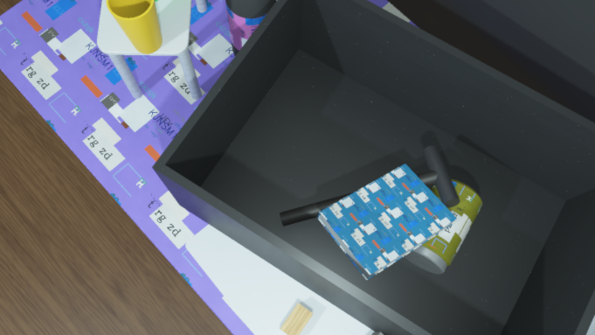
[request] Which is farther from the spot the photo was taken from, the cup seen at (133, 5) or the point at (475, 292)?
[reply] The point at (475, 292).
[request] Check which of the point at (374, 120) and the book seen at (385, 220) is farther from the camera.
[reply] The point at (374, 120).
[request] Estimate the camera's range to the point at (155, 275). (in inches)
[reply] 69.0 inches.
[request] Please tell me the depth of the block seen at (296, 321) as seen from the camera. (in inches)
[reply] 32.7 inches.
